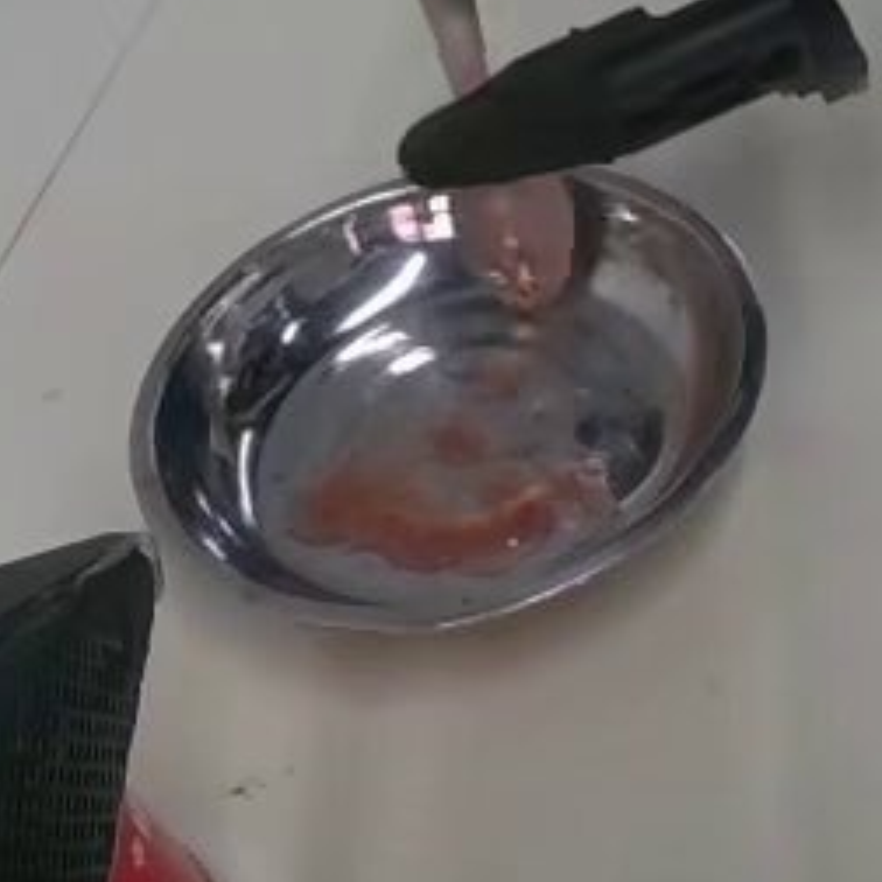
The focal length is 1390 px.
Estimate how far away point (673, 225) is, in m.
0.32
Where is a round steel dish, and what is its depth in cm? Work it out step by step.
Location: (351, 383)
Opposite edges: (135, 427), (760, 383)
Apparent size = √((760 − 135)² + (427 − 383)²) = 627 px
True size ≈ 13.7 cm
Distance = focal length × true size / apparent size = 1390 × 13.7 / 627 = 30.4 cm
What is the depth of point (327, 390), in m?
0.33
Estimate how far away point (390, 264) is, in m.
0.34
